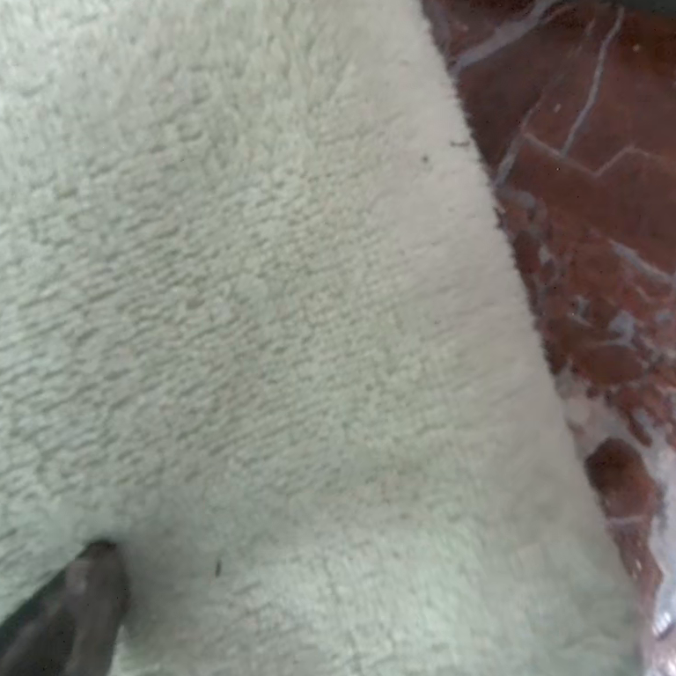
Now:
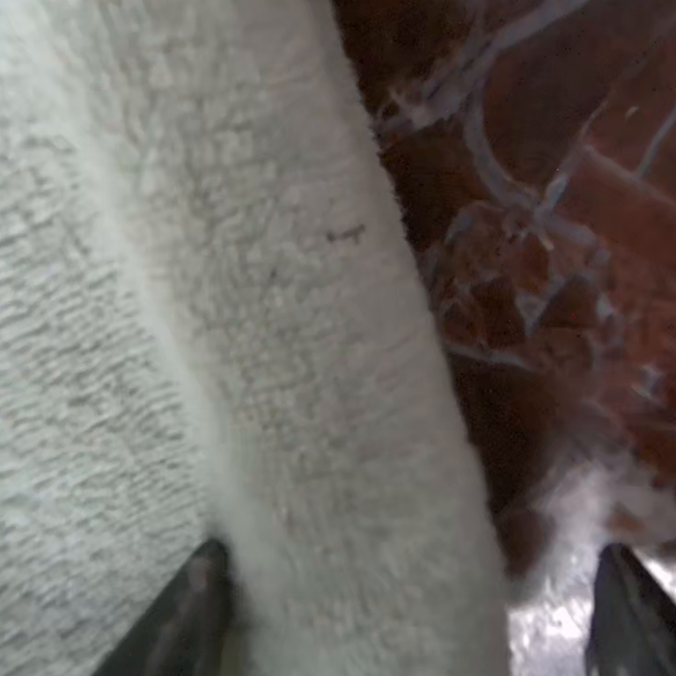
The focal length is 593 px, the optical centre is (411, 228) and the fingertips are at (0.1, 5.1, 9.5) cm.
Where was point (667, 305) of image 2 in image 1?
[589, 247]
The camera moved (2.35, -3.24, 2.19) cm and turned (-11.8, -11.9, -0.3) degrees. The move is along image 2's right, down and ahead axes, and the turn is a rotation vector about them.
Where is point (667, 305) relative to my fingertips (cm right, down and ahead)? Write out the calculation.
Match in image 1: (589, 247)
Lens distortion: small
Corrected for the turn = (589, 247) rotated by (11.8, 11.9, 0.3) degrees = (739, 121)
Shift in y = 121 - 305 = -184 px
Pixels from centre = 121 - 228 = -107 px
Depth = (focal length × move down - pixels from centre × move ahead) / shift = (593 × (-3.24) - (-107) × 2.19) / (-184) = (-1921.32 - (-234.33)) / (-184) = -1686.99 / (-184) = 9.2 cm
Right of the camera = (x - centre x) × depth / focal length = (667 - 411) × 9.2 / 593 = 4.0 cm
Down from the camera = (y - centre y) × depth / focal length = (305 - 228) × 9.2 / 593 = 1.2 cm
From the fingertips = (right, down, depth) - fingertips = (4.0, 1.2, 9.2) - (0.1, 5.1, 9.5) = (3.9, -3.9, -0.3) cm
Between the fingers? no
